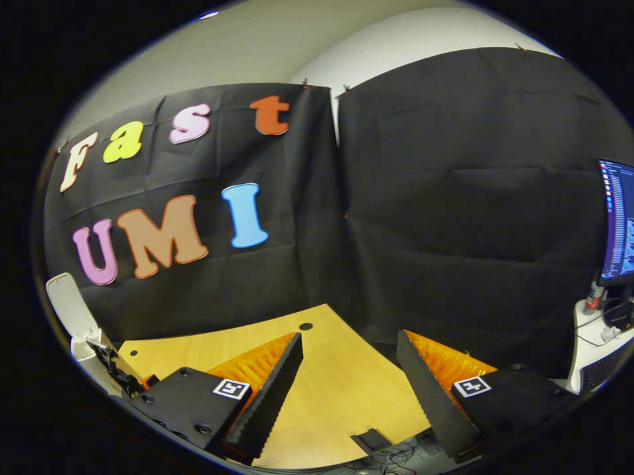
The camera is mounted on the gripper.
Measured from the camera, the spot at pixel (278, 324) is 87cm away.
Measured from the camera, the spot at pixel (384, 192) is 92cm away.
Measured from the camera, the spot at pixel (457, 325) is 69cm away.
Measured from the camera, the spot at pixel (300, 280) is 104cm away.
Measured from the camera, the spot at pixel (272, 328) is 84cm away.
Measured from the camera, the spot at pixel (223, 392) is 6cm away.
